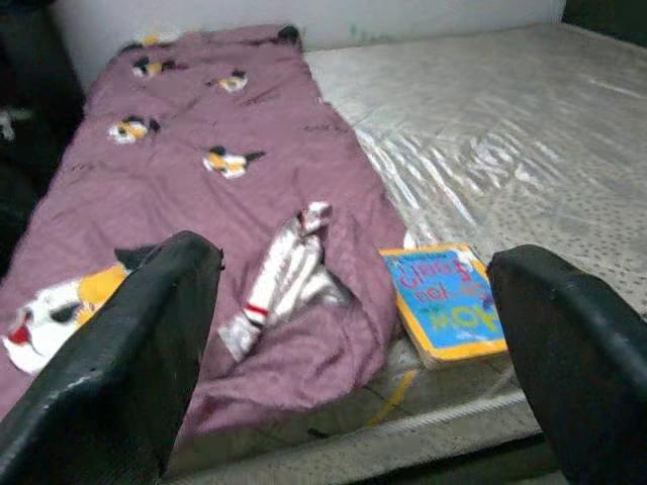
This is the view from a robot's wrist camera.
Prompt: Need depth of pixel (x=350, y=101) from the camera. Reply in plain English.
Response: From the viewpoint of this photo, pixel (x=350, y=101) is 42.3 in away.

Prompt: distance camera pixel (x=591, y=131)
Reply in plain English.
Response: The scene depth at pixel (x=591, y=131) is 35.0 in.

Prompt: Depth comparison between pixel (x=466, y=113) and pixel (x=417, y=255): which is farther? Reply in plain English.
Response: Between pixel (x=417, y=255) and pixel (x=466, y=113), the one that lies farther from the camera is pixel (x=466, y=113).

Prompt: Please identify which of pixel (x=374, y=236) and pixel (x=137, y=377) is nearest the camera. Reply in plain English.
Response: Between pixel (x=374, y=236) and pixel (x=137, y=377), the one closer to the camera is pixel (x=137, y=377).

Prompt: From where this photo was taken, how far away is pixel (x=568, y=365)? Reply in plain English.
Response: Looking through the camera, pixel (x=568, y=365) is about 2.8 in away.

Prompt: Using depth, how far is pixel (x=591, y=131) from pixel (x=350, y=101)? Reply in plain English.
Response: A straight line from pixel (x=591, y=131) to pixel (x=350, y=101) would be 21.9 in long.

